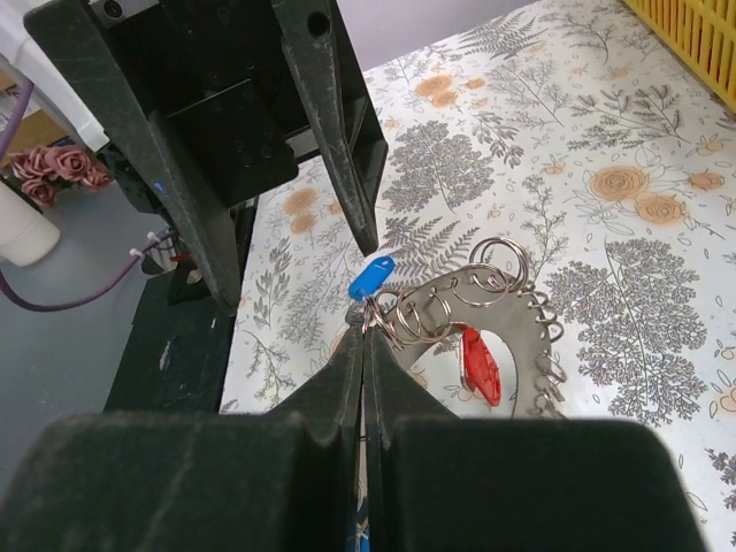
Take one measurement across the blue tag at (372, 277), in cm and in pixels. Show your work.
True size ≈ 4.7 cm
Endpoints: (353, 298), (390, 258)
Size in pixels = sqrt((390 - 353)^2 + (298 - 258)^2) = 54 px
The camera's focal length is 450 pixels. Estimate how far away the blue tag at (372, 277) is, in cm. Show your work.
Distance from the camera = focal length * true size / size in pixels = 450 * 4.7 / 54 = 39.2 cm
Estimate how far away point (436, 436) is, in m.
0.033
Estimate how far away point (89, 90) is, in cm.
15.2
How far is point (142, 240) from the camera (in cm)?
57.2
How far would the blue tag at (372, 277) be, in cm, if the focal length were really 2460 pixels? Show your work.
Distance from the camera = focal length * true size / size in pixels = 2460 * 4.7 / 54 = 214.1 cm
